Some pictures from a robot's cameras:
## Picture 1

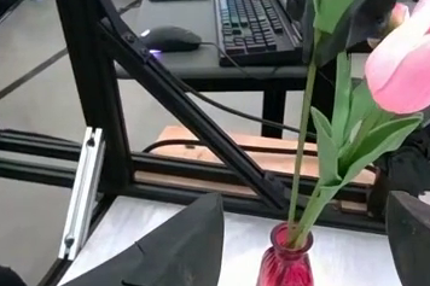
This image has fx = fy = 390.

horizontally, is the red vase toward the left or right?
right
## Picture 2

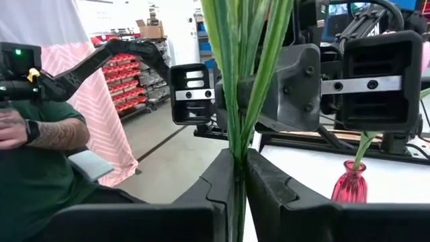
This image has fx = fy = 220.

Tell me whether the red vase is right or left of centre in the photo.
right
